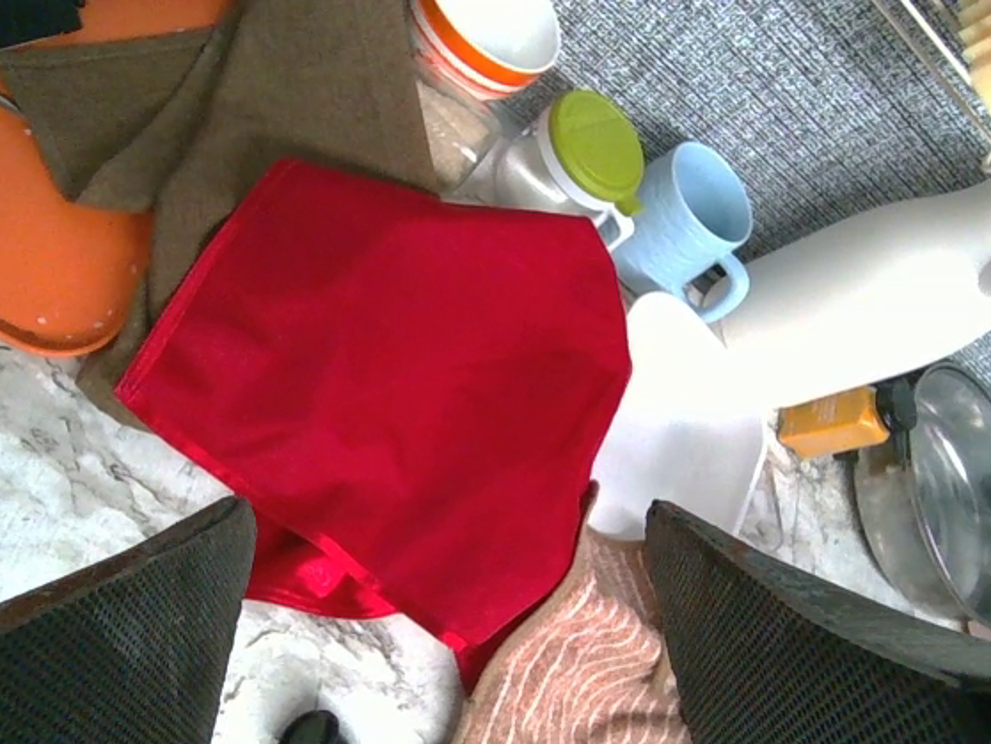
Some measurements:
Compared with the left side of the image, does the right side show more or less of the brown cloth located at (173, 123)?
Less
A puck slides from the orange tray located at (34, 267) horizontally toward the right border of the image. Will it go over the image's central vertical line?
Yes
